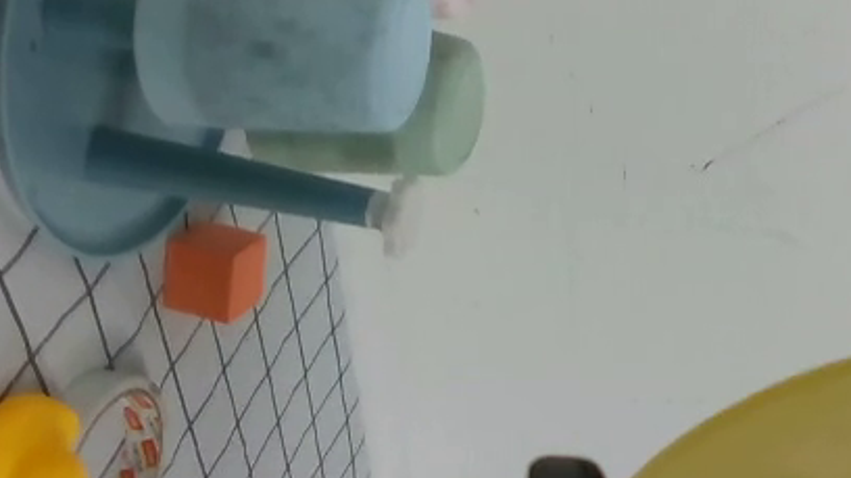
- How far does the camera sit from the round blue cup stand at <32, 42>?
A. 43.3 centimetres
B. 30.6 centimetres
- A
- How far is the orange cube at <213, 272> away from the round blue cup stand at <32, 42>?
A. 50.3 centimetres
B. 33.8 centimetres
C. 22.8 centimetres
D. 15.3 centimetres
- D
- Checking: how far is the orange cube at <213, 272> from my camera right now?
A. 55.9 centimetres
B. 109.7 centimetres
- A
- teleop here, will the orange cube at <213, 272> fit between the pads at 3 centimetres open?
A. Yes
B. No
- B
